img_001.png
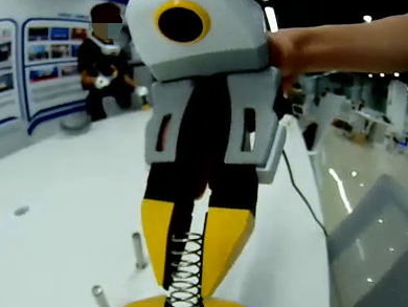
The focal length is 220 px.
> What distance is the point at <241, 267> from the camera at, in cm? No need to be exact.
27 cm from the camera.
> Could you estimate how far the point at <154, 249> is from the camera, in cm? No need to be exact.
10 cm.
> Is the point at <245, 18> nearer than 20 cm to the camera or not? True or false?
True
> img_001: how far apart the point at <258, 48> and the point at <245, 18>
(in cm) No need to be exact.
About 2 cm, straight-line.
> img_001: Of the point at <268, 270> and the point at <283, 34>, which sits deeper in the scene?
It's the point at <268, 270>.
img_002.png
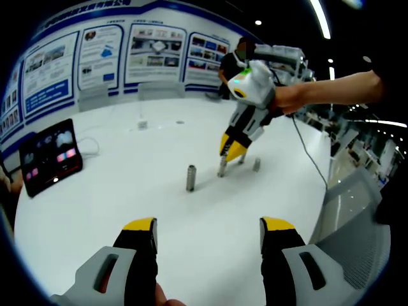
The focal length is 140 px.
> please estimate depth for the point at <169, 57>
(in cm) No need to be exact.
Somewhere near 169 cm.
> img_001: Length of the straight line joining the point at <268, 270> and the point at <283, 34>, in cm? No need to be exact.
I'd say 29 cm.
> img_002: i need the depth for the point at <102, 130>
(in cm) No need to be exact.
About 42 cm from the camera.
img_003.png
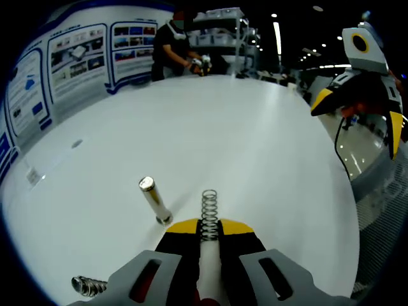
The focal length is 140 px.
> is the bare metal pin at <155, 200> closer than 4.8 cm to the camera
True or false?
False
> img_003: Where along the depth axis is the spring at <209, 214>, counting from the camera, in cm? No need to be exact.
Depth: 13 cm.
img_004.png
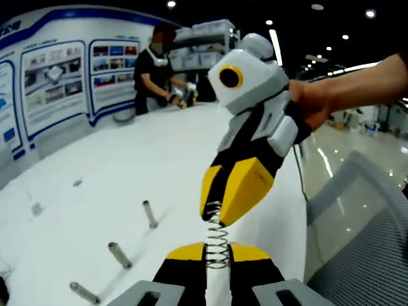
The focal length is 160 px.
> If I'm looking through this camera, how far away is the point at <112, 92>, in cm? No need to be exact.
About 202 cm from the camera.
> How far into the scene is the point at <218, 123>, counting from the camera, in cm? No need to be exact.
89 cm from the camera.
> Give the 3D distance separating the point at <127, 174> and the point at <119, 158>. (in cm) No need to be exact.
14 cm or so.
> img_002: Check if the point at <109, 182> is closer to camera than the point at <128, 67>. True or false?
True
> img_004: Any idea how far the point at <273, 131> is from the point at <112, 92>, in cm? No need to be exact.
Approximately 253 cm.
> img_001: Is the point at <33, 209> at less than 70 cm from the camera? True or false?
True
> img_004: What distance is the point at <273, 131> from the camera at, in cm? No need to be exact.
Estimated at 11 cm.
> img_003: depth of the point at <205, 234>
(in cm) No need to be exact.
About 11 cm from the camera.
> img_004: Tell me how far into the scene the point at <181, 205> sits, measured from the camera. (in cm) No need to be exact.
About 31 cm from the camera.
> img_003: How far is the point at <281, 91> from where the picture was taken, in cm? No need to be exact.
About 80 cm from the camera.
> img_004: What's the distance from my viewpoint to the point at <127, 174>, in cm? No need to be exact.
Roughly 43 cm.
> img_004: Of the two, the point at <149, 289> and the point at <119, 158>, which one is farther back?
The point at <119, 158>.
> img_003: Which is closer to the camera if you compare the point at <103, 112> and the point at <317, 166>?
The point at <317, 166> is closer.
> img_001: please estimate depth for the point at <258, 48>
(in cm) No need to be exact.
It's about 11 cm away.
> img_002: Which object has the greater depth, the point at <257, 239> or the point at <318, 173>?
The point at <318, 173> lies farther out.
